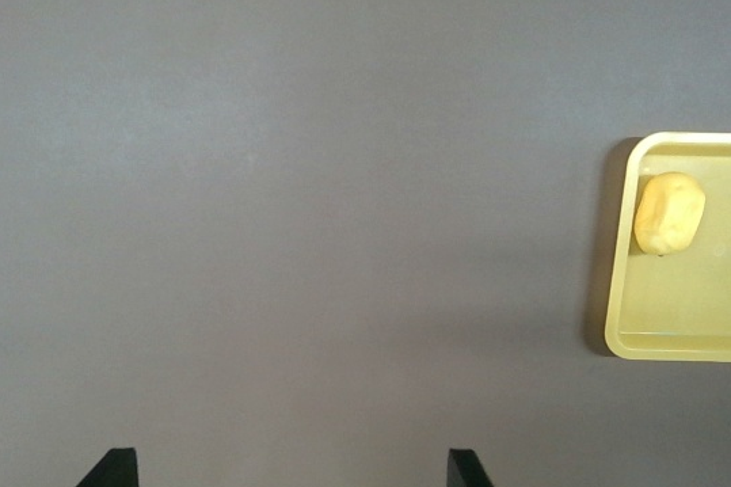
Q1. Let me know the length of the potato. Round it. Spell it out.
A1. nine centimetres

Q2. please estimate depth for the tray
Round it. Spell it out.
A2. sixty-three centimetres

